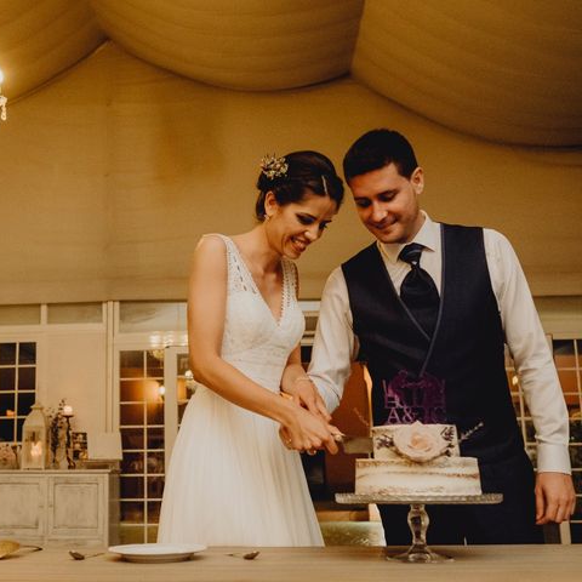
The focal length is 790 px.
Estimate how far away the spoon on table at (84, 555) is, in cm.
163.9
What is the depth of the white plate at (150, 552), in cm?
158.2
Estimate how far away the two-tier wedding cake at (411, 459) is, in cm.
154.2
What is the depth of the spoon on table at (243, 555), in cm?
158.1
